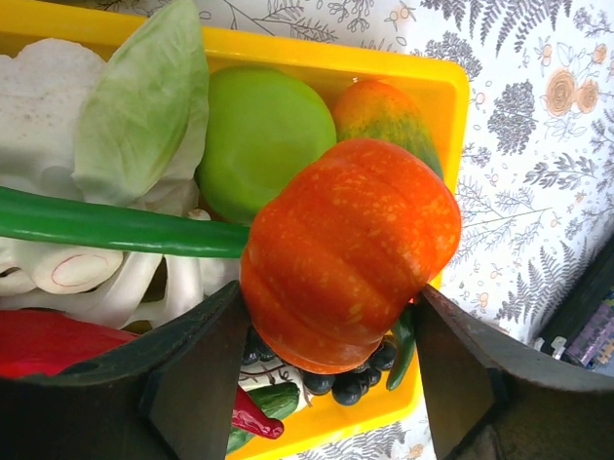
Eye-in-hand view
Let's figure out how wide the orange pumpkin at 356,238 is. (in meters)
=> 0.051 m
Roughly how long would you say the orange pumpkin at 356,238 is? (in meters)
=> close to 0.076 m
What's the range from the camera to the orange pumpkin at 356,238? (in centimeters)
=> Close to 11.9 cm.
